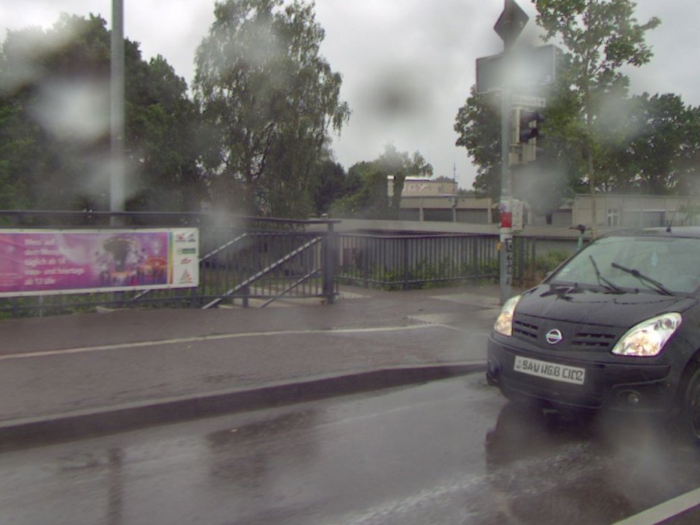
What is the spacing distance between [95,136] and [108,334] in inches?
1146

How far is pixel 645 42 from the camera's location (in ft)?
58.6

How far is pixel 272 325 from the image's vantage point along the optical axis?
9.01 meters

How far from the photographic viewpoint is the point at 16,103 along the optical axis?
1339 inches

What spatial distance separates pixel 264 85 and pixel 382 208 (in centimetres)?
3602

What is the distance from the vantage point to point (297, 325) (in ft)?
29.8

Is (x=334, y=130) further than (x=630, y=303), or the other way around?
(x=334, y=130)

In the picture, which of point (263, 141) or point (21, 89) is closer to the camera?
point (21, 89)

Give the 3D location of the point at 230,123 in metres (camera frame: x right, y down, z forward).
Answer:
(-6.95, -7.80, 42.41)

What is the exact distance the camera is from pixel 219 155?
47926 millimetres

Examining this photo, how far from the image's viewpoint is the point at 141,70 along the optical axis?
123 ft

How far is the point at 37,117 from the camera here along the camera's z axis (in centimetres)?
3354

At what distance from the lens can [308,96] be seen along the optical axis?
39.5 m

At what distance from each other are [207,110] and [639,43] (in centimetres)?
3150

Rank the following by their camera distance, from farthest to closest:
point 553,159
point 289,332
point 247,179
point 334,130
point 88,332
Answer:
point 553,159
point 247,179
point 334,130
point 289,332
point 88,332

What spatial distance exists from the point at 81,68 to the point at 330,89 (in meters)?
14.2

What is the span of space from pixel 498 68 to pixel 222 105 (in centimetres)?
3121

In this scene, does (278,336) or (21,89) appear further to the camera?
(21,89)

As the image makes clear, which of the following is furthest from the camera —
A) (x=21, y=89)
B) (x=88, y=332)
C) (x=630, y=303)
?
(x=21, y=89)

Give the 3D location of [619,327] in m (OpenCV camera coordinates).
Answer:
(1.85, 0.43, 5.40)

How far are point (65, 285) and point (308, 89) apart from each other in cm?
3186

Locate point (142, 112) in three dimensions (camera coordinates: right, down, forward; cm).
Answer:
(-1033, -715, 3582)

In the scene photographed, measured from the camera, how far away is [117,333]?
7940 millimetres
